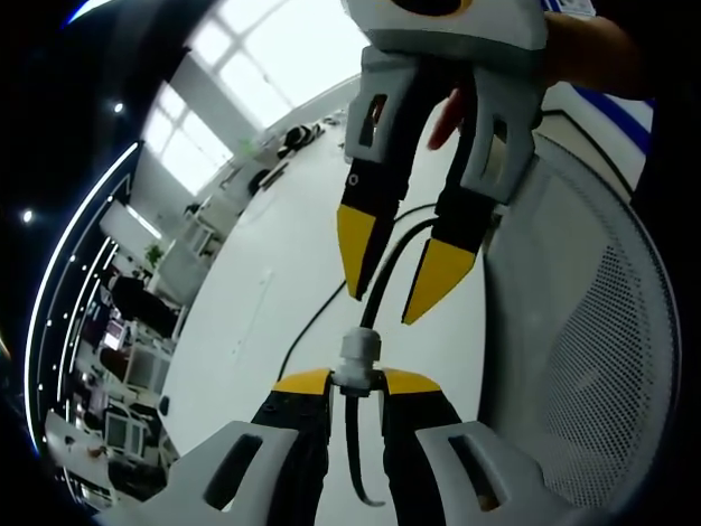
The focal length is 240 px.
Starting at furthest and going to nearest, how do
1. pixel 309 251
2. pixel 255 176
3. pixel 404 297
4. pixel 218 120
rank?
pixel 218 120, pixel 255 176, pixel 309 251, pixel 404 297

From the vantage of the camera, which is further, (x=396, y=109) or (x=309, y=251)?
(x=309, y=251)

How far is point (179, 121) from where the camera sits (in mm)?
2198

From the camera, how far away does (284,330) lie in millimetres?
512

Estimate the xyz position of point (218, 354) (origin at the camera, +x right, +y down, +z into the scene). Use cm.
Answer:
(-40.4, 27.9, 60.7)

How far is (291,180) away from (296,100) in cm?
160.0

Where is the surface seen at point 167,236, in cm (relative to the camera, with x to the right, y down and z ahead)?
(-401.0, -57.4, 402.8)

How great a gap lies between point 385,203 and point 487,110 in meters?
0.06

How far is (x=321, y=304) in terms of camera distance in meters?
0.49

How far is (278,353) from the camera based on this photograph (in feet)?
1.59

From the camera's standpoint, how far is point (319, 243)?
0.63m

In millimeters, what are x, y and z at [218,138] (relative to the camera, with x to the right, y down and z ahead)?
(-1693, -1597, 2388)

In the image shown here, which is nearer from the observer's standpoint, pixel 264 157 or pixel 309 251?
pixel 309 251

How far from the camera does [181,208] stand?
3.52 meters

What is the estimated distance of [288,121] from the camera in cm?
214.2

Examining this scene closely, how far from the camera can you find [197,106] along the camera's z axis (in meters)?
2.02

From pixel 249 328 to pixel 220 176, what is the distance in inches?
119.14

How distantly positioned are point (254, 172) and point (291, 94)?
3.906ft

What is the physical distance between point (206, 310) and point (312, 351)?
2.098 ft

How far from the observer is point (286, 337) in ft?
1.64

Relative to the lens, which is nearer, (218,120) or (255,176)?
(255,176)

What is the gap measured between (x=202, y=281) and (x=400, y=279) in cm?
140.7

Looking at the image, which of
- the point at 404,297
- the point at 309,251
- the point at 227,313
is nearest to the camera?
the point at 404,297
